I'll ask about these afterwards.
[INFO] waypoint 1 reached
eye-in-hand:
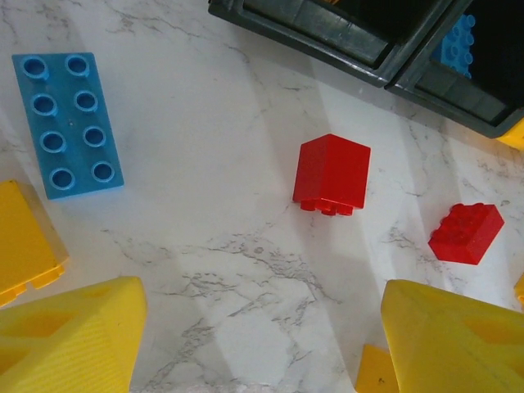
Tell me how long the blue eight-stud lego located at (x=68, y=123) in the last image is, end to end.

6.2 centimetres

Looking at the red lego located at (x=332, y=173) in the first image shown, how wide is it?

4.3 centimetres

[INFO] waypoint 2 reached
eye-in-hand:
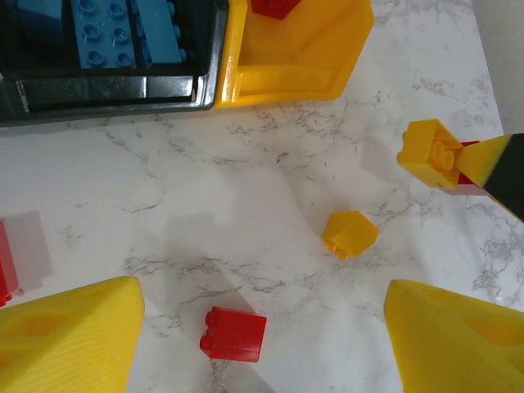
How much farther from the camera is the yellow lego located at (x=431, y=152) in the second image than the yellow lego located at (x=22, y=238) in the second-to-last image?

8.7 centimetres

